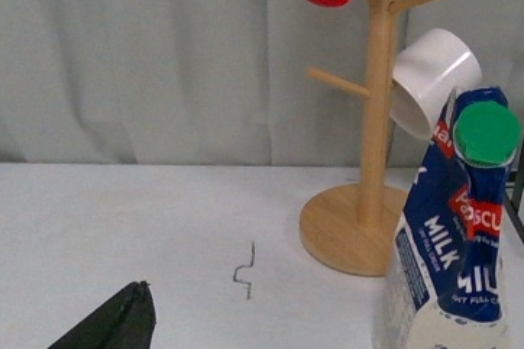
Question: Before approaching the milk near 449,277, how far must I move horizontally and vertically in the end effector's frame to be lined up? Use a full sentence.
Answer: To line the gripper up with the milk near 449,277 in its own frame, it should move 58 millimetres to the right and 138 millimetres down.

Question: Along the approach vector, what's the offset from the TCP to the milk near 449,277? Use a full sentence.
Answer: Measured along the approach axis, the fingertips are short of the milk near 449,277 by 162 millimetres.

